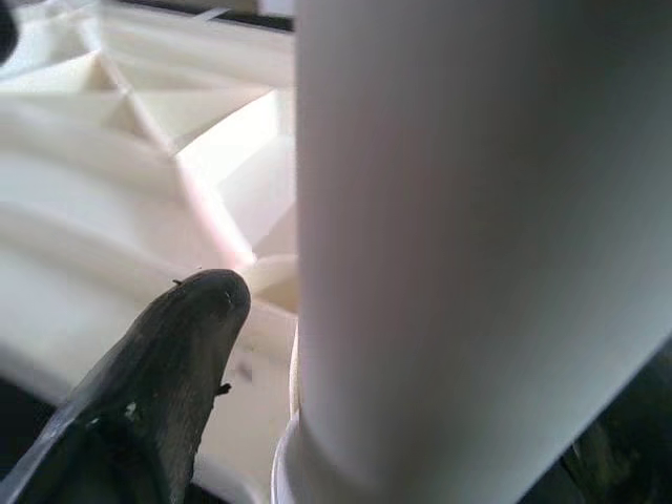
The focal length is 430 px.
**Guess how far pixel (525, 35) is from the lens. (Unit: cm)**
Approximately 4.2 cm.

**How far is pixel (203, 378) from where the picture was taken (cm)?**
Pixel (203, 378) sits about 7.2 cm away.

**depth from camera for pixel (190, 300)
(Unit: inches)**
Somewhere near 2.9 in.

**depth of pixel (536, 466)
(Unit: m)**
0.066 m.

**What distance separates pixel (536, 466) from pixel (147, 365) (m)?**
Close to 0.061 m.

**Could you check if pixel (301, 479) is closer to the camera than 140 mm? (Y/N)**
Y

